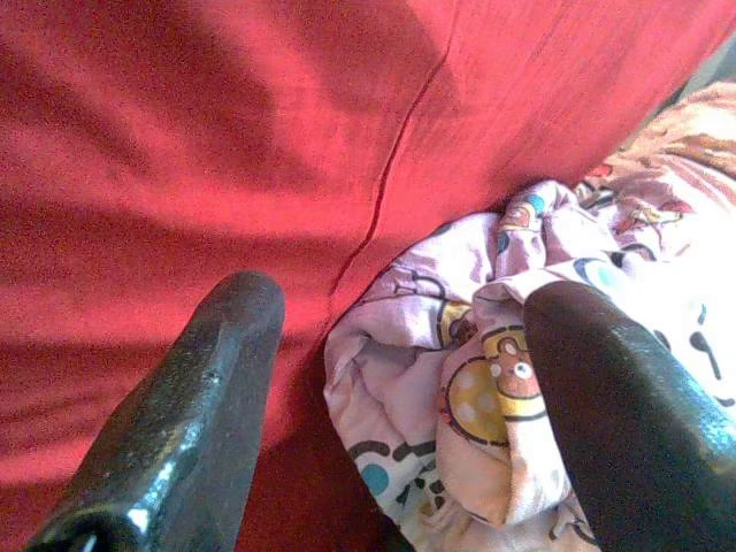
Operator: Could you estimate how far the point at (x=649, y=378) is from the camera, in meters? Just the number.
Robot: 0.065
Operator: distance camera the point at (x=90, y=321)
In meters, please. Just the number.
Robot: 0.157
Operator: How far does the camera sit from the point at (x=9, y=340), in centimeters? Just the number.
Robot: 14.1
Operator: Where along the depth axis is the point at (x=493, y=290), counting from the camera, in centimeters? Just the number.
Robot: 35.6
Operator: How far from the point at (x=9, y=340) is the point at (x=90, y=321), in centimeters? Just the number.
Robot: 2.2
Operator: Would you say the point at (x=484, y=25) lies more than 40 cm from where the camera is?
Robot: Nope.
